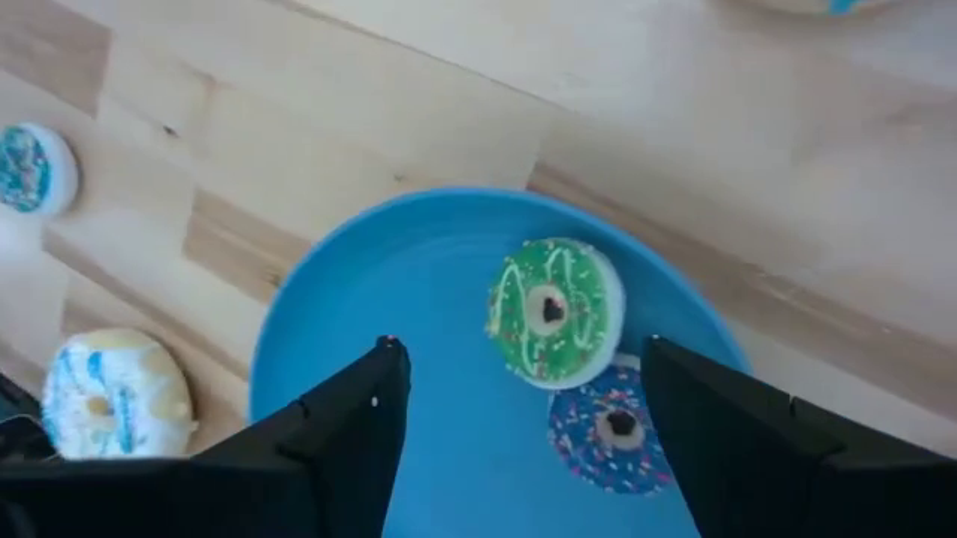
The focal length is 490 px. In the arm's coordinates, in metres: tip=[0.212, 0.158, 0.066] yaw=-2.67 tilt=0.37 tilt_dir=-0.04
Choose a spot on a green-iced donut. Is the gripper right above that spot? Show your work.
Green-iced donut: at (554, 311)
Going straight down, the gripper lands at: (566, 300)
Gap right in the image: about -0.004 m
Gap up in the image: about -0.005 m
Image right, in the arm's axes = (cos(yaw), sin(yaw)) = (cos(-2.67), sin(-2.67)) = (-0.891, -0.454)
Image up, in the arm's axes = (-sin(yaw), cos(yaw)) = (0.454, -0.891)
Move = gap right * image right + gap up * image up = -0.004 * (-0.891, -0.454) + (-0.005) * (0.454, -0.891) = (0.001, 0.006) m
Goal = tip + move = (0.212, 0.158) + (0.001, 0.006) = (0.213, 0.164) m
Distance to move = sqrt(0.001^2 + 0.006^2) = 0.006 m
Lined up (within 0.02 m)? 0.006 < 0.02, so yes
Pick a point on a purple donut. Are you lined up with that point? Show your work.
Purple donut: at (613, 426)
Going straight down, the gripper lands at: (566, 300)
Gap right in the image: about 0.018 m
Gap up in the image: about -0.045 m
Image right, in the arm's axes = (cos(yaw), sin(yaw)) = (cos(-2.67), sin(-2.67)) = (-0.891, -0.454)
Image up, in the arm's axes = (-sin(yaw), cos(yaw)) = (0.454, -0.891)
Move = gap right * image right + gap up * image up = 0.018 * (-0.891, -0.454) + (-0.045) * (0.454, -0.891) = (-0.036, 0.032) m
Goal = tip + move = (0.212, 0.158) + (-0.036, 0.032) = (0.176, 0.190) m
Distance to move = sqrt((-0.036)^2 + 0.032^2) = 0.048 m
Lined up (within 0.02 m)? 0.048 >= 0.02, so no
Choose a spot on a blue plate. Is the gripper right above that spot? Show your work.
Blue plate: at (374, 313)
Going straight down, the gripper lands at: (566, 300)
Gap right in the image: about -0.081 m
Gap up in the image: about -0.015 m
Image right, in the arm's axes = (cos(yaw), sin(yaw)) = (cos(-2.67), sin(-2.67)) = (-0.891, -0.454)
Image up, in the arm's axes = (-sin(yaw), cos(yaw)) = (0.454, -0.891)
Move = gap right * image right + gap up * image up = -0.081 * (-0.891, -0.454) + (-0.015) * (0.454, -0.891) = (0.065, 0.050) m
Goal = tip + move = (0.212, 0.158) + (0.065, 0.050) = (0.277, 0.208) m
Distance to move = sqrt(0.065^2 + 0.050^2) = 0.082 m
Lined up (within 0.02 m)? 0.082 >= 0.02, so no
